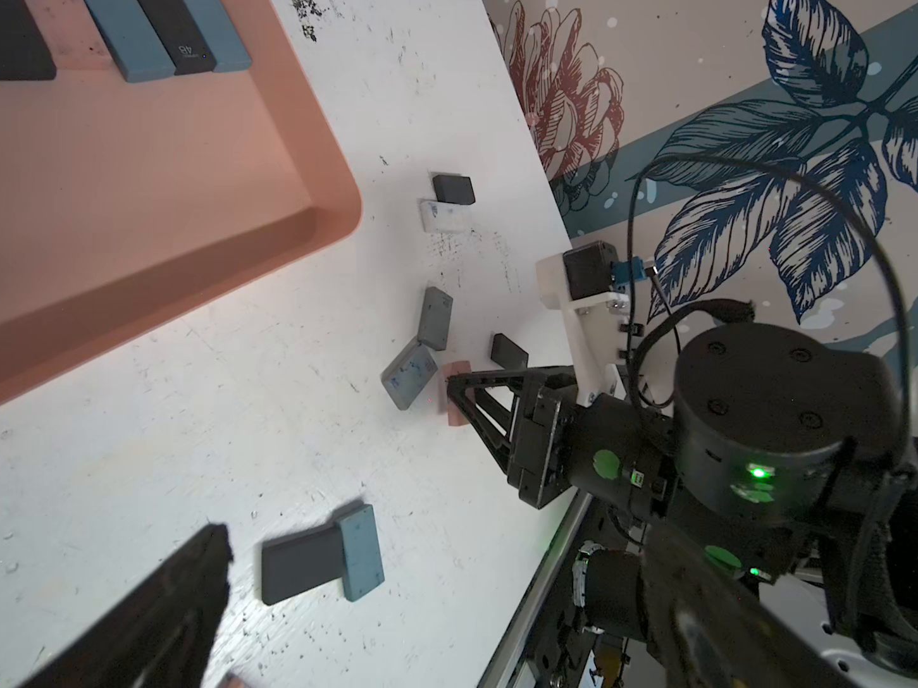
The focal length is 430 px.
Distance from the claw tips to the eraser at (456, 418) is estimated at 242 mm.
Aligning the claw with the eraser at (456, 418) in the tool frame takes 18 mm to the right and 140 mm down.
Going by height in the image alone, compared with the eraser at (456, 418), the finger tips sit lower.
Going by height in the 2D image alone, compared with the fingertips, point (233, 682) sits lower.
